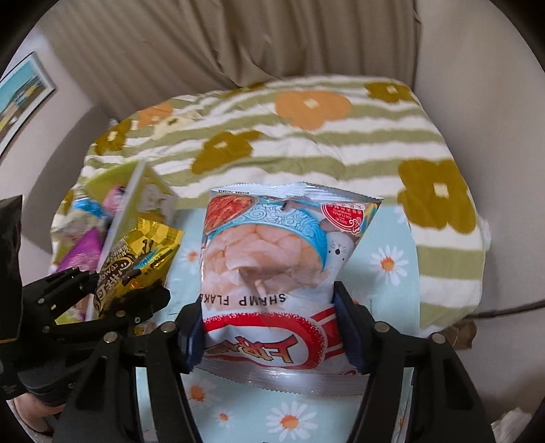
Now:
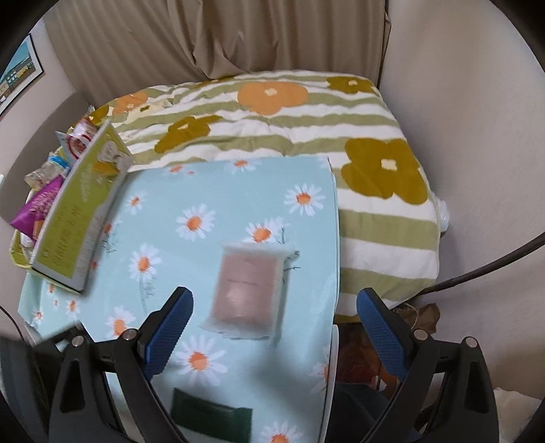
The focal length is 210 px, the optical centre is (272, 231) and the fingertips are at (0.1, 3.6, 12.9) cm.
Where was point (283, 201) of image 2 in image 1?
[369, 268]
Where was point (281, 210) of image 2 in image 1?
[367, 279]
